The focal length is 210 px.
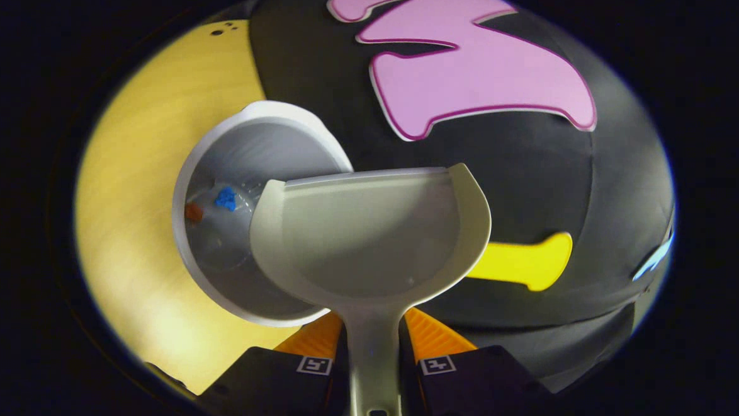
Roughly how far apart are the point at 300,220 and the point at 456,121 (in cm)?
22.8

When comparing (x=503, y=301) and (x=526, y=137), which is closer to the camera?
(x=526, y=137)

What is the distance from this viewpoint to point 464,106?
0.204 m

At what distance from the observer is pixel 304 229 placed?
16.9 centimetres

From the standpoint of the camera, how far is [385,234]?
0.522 ft

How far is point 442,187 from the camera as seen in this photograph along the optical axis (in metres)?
0.172

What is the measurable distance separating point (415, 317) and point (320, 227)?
0.361 ft

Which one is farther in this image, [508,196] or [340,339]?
[508,196]

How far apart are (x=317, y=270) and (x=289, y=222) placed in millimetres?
57

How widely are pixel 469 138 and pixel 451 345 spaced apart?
25.3 centimetres

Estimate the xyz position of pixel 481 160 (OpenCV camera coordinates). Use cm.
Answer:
(14.9, -7.4, 23.3)

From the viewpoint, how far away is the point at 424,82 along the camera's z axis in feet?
0.683

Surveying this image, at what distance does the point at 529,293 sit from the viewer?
0.286m

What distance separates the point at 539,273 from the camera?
0.258 meters

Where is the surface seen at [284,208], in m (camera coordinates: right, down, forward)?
(-0.081, 0.000, 0.180)

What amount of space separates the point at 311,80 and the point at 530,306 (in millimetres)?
705

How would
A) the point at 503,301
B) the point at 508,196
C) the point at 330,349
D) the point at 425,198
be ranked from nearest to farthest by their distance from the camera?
the point at 330,349 < the point at 425,198 < the point at 508,196 < the point at 503,301

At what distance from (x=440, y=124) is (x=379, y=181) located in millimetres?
141

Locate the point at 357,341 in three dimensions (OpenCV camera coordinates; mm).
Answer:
(-7, 80, 85)

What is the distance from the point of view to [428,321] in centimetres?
9.9

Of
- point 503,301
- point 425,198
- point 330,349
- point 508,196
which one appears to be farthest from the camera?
point 503,301

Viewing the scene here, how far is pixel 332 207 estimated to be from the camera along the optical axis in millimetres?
175

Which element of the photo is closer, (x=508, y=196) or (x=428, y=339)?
(x=428, y=339)
